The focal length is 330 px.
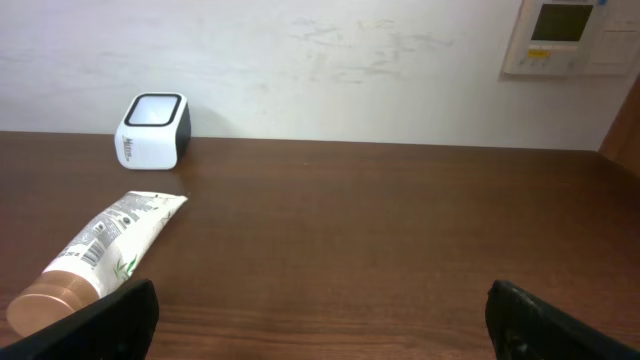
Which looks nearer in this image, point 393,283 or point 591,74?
point 393,283

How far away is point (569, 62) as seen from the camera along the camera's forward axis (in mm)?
563

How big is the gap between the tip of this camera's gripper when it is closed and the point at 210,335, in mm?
214

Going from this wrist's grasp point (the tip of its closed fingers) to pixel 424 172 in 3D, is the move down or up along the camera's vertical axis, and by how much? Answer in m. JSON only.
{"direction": "up", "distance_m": 0.045}

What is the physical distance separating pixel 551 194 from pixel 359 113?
1.108 feet

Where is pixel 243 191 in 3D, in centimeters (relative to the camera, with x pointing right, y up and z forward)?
(-10.5, -1.8, 46.4)

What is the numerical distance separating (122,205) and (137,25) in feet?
1.144

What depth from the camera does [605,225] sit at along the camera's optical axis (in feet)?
1.407

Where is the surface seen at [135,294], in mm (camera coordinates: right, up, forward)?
(-48, -31, 86)

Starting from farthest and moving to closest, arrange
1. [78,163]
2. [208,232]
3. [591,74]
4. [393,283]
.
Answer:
[591,74] > [78,163] > [208,232] > [393,283]

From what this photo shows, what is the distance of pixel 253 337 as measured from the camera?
0.265 m

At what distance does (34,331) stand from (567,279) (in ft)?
1.567

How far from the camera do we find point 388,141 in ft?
2.100

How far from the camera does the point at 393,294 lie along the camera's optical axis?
31.1 centimetres

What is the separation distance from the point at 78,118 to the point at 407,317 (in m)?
0.669

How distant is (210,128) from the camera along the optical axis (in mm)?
624

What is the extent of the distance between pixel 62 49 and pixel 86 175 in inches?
9.60

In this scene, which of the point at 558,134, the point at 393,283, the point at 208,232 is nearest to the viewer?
the point at 393,283

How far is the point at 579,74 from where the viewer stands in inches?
22.74

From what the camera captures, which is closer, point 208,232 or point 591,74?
point 208,232

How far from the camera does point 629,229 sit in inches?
16.62

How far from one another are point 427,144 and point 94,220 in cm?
55.7

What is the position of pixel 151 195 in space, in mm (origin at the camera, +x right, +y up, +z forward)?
(-209, -21, 408)

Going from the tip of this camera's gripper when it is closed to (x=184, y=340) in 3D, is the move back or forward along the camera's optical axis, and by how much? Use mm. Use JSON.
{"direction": "forward", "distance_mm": 166}

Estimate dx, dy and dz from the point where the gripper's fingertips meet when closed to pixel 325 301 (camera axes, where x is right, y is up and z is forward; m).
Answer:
(0.008, -0.079, 0.206)

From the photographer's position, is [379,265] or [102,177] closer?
[379,265]

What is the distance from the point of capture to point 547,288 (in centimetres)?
32.6
